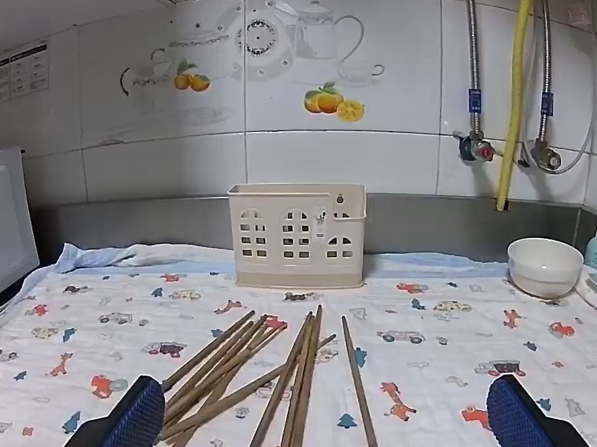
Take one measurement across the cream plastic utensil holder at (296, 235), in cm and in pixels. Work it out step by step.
Actual size ≈ 18.8 cm
Opposite edges: (232, 236), (363, 236)
Size in pixels = 363 − 232 = 131 px
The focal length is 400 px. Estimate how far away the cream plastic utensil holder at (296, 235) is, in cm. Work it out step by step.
Depth = focal length × actual size / size in pixels = 400 × 18.8 / 131 = 57.4 cm
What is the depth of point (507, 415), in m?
0.094
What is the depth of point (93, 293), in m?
0.558
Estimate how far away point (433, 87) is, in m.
0.605
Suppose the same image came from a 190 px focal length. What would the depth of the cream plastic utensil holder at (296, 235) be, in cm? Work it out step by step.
Depth = focal length × actual size / size in pixels = 190 × 18.8 / 131 = 27.3 cm
